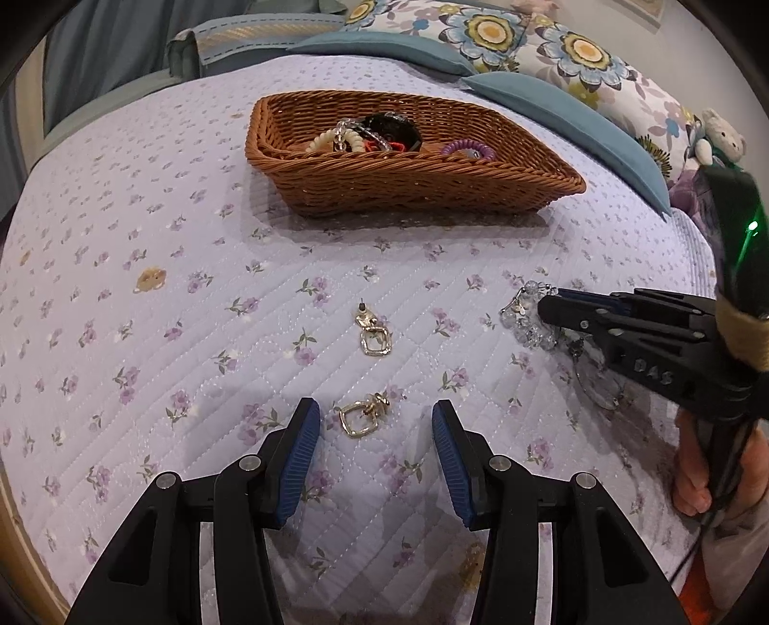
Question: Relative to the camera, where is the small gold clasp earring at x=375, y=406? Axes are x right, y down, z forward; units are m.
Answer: (-0.002, 0.034, 0.127)

